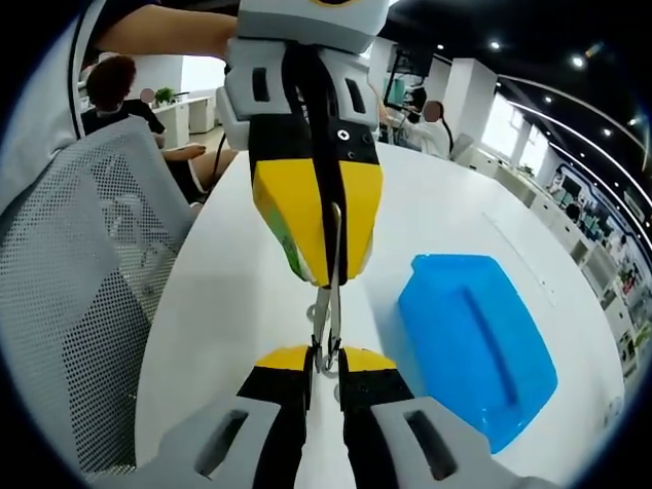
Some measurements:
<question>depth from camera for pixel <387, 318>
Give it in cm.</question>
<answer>18.0cm</answer>
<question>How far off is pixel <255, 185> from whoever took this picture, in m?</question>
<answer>0.069m</answer>
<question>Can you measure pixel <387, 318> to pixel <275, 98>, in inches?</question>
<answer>7.1in</answer>
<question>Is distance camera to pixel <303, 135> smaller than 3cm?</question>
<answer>No</answer>
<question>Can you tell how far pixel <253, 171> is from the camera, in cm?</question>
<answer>6.8cm</answer>
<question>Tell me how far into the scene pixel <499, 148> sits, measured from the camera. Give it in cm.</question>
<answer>349.8cm</answer>
